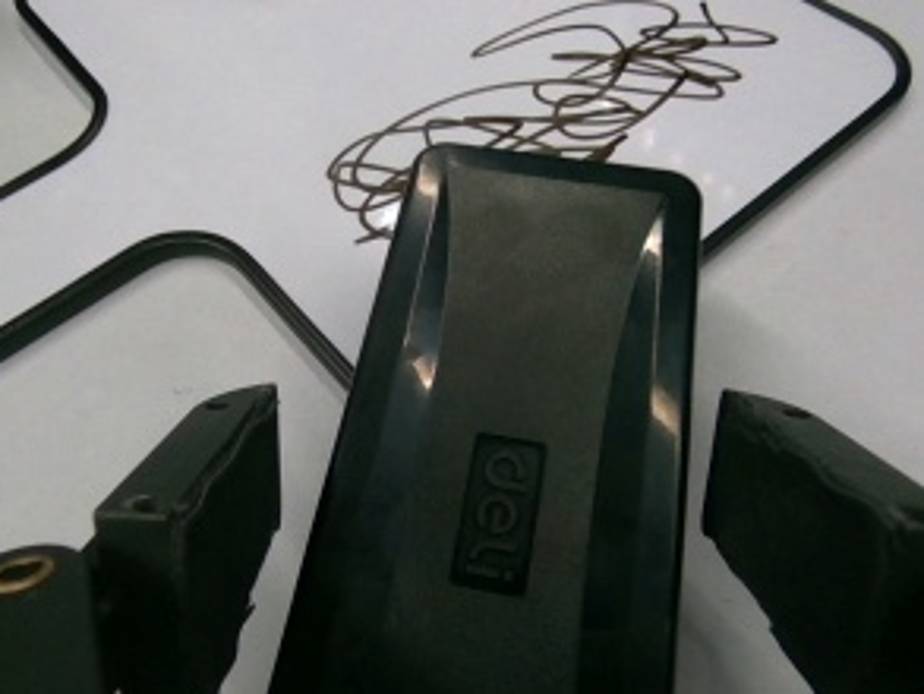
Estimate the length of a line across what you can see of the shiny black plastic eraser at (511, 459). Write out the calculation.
Real size ≈ 4.1 cm
Edges: (335, 448), (681, 470)
Size in the image = √((681 − 335)² + (470 − 448)²) = 347 px
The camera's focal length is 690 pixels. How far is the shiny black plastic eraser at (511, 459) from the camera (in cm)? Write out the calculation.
Distance = focal length × real size / size in the image = 690 × 4.1 / 347 = 8.2 cm
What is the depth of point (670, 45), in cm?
17.5
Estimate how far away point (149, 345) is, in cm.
14.6
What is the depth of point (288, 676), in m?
0.08
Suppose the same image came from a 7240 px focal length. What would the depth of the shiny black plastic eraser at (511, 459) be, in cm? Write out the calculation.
Distance = focal length × real size / size in the image = 7240 × 4.1 / 347 = 85.5 cm
